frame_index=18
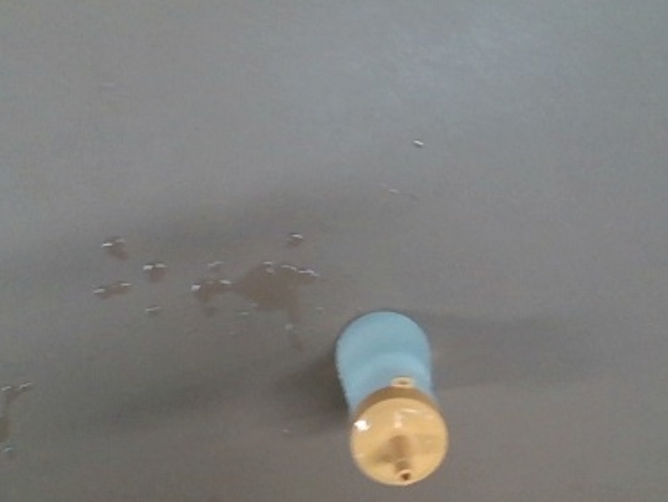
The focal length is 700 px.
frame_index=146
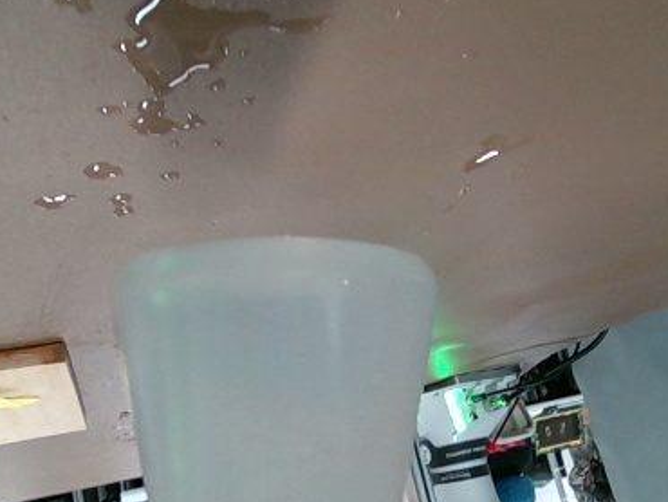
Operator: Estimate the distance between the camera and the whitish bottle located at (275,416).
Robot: 0.124 meters.
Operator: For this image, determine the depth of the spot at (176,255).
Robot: 0.132 meters.
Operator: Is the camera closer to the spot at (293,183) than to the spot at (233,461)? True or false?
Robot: False.
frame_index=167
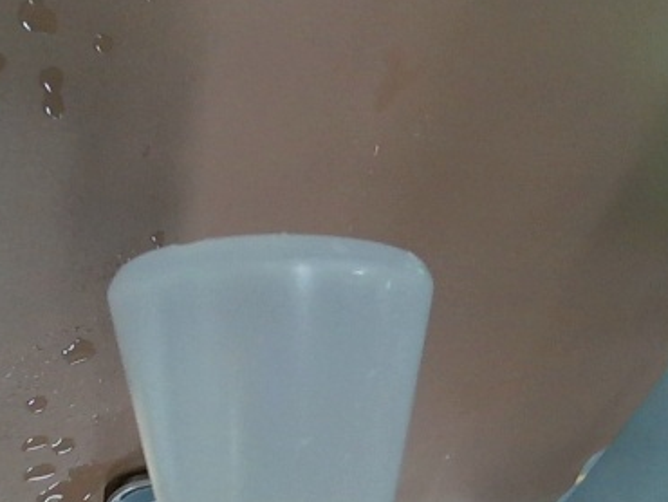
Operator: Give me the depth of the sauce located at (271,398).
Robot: 0.127 meters.
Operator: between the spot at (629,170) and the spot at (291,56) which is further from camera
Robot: The spot at (629,170).
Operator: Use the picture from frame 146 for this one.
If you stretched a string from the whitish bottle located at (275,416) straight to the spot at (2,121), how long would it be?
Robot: 0.192 meters.
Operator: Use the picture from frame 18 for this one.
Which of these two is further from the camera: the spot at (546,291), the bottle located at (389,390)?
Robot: The spot at (546,291).
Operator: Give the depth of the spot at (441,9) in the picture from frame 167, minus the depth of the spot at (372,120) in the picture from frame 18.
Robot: -0.091 meters.
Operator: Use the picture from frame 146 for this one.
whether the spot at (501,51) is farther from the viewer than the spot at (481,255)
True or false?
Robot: False.
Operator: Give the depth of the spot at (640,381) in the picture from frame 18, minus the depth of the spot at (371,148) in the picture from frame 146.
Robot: 0.189 meters.
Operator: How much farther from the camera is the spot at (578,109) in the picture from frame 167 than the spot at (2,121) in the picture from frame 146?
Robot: 0.262 meters.
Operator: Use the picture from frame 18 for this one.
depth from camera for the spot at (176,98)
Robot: 0.505 meters.
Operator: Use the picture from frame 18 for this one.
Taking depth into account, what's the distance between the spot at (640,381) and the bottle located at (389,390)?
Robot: 0.259 meters.
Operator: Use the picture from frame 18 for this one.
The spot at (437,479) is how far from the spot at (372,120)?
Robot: 0.287 meters.
